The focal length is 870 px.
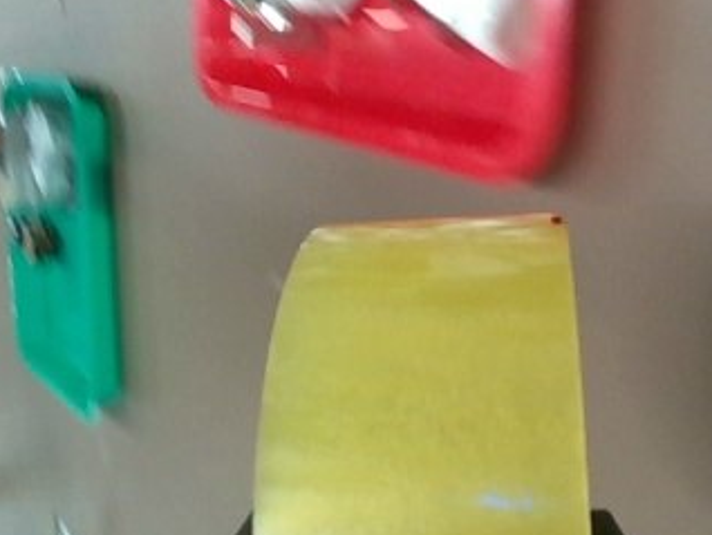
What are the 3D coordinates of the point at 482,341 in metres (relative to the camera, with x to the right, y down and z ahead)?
(0.021, 0.012, 0.140)

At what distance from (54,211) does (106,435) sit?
9.42 inches

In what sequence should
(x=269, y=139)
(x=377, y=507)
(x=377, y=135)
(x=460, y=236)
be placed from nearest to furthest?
1. (x=377, y=507)
2. (x=460, y=236)
3. (x=377, y=135)
4. (x=269, y=139)

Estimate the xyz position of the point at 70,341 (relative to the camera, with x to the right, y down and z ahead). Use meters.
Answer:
(-0.296, 0.077, 0.979)

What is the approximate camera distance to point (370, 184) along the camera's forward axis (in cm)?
49.8

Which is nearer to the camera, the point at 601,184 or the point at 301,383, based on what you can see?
the point at 301,383

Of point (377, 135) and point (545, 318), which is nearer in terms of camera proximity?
point (545, 318)

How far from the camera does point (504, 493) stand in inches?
5.11

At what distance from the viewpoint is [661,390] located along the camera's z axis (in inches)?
13.53

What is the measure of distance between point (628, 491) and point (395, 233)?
0.250 meters

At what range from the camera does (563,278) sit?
0.473 feet

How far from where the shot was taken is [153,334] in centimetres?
81.2

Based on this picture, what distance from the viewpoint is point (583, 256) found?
0.370m

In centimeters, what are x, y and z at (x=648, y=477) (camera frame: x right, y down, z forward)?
(12.4, 9.0, 35.6)

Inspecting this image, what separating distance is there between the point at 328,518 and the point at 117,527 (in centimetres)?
91.1

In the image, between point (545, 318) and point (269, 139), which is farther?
point (269, 139)

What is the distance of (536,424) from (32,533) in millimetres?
1316

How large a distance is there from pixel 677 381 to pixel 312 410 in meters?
0.237

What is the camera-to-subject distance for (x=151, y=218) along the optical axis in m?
0.780

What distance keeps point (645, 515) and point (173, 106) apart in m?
0.496

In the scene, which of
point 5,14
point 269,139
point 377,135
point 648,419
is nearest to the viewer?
point 648,419

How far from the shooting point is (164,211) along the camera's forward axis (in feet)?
2.476

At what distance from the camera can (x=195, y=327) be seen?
2.407 ft
